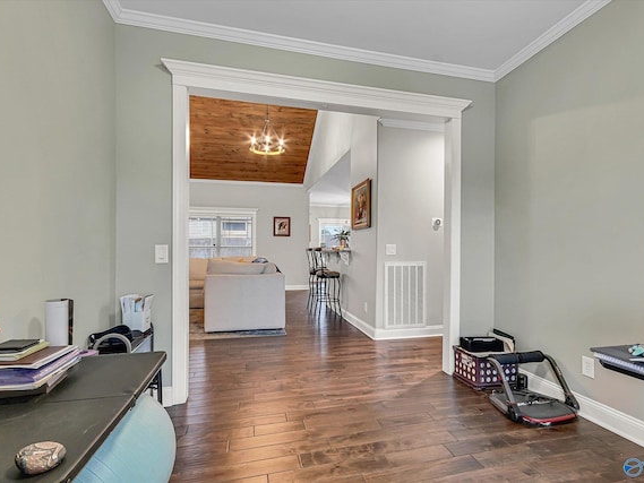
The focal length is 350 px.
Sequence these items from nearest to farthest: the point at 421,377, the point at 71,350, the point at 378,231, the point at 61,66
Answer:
the point at 71,350 → the point at 61,66 → the point at 421,377 → the point at 378,231

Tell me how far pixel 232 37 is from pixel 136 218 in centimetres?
151

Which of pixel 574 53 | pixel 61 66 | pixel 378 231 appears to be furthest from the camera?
pixel 378 231

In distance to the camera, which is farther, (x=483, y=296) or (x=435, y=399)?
(x=483, y=296)

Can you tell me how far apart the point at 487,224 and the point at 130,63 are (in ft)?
10.3

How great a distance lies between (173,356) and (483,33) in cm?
331

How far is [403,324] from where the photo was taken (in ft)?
14.3

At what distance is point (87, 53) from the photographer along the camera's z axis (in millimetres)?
2041

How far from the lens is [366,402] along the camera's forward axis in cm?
255

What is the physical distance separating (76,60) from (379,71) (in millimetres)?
2116

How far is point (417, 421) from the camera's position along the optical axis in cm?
227

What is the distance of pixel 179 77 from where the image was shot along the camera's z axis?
2521 millimetres

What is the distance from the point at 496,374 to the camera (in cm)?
276

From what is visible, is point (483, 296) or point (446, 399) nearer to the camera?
point (446, 399)

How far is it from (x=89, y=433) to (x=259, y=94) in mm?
2425

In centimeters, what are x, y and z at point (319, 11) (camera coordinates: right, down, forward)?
(-1, -157, 237)

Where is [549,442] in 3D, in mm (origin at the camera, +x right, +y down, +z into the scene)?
(1338, 1183, 2001)

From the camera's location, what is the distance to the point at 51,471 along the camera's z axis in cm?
68

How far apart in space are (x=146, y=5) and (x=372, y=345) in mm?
3702

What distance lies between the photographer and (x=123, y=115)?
2478 millimetres

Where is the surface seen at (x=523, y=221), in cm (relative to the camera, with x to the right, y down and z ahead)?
(165, -17, 280)

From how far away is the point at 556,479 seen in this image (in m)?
1.69

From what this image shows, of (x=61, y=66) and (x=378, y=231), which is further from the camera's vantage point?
(x=378, y=231)
